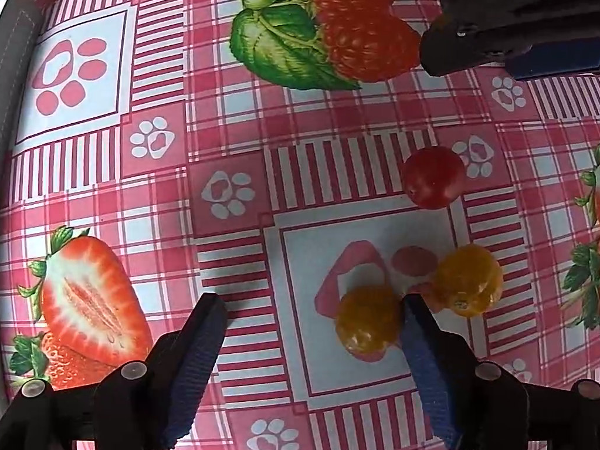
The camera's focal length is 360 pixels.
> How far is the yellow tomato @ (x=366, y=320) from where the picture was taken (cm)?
11.1 cm
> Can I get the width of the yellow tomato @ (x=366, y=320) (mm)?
21 mm
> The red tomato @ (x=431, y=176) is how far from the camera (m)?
0.118 m
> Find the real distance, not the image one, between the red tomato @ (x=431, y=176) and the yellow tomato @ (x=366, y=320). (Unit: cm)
5.2 cm
